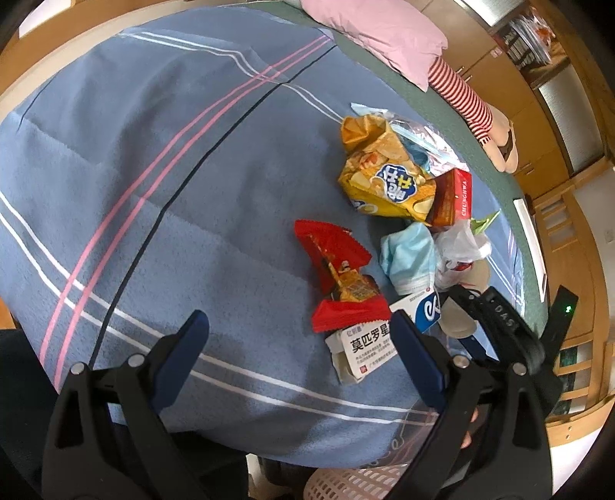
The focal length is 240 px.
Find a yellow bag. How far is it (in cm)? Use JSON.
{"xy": [381, 179], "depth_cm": 18.9}
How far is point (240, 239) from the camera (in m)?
0.172
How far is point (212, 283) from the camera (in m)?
0.152
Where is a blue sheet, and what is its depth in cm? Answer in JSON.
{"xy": [161, 120], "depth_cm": 17.1}
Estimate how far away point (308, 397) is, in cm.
14.9
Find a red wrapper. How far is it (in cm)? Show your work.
Location: (336, 254)
Edge pixels: (333, 224), (352, 324)
Size in pixels = sqrt((352 - 333)^2 + (324 - 224)^2) = 102 px
True size: about 7.5 cm
Distance = focal length * true size / size in pixels = 240 * 7.5 / 102 = 17.6 cm
